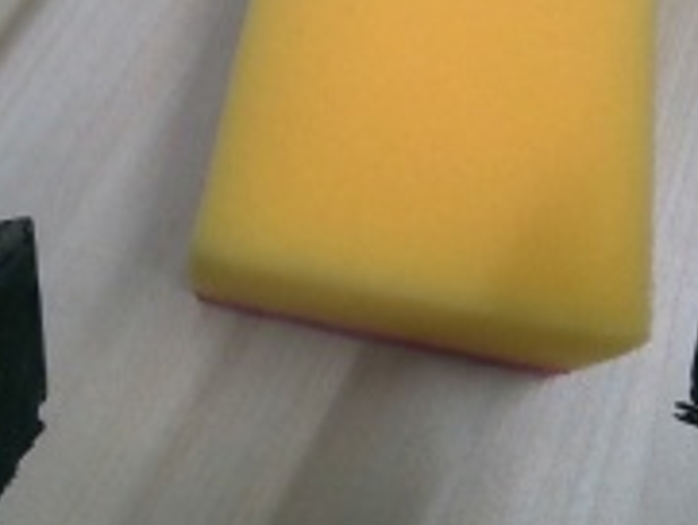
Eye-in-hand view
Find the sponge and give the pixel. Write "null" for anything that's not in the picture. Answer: (437,52)
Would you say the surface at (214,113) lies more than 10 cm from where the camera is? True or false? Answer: true
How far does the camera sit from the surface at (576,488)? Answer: 15.2 cm
